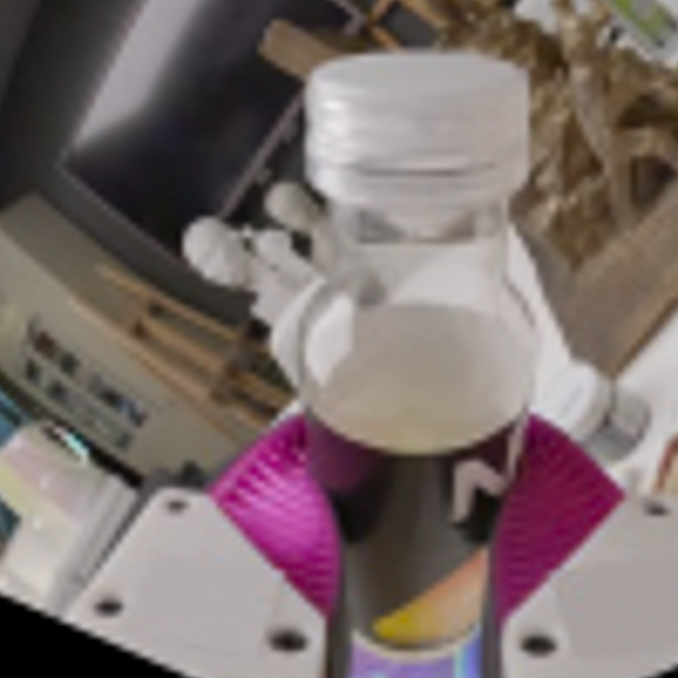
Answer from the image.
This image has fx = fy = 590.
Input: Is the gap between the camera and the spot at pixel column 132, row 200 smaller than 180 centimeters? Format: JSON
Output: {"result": false}
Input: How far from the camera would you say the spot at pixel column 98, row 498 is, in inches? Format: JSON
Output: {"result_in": 65.7}
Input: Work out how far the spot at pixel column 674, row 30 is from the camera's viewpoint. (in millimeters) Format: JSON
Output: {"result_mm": 592}
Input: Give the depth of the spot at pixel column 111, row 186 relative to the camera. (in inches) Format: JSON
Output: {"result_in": 106.9}
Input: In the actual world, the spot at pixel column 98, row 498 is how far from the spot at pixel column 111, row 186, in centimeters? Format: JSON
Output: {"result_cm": 165.2}
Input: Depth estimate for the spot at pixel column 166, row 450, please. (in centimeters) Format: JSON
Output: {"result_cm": 319.9}
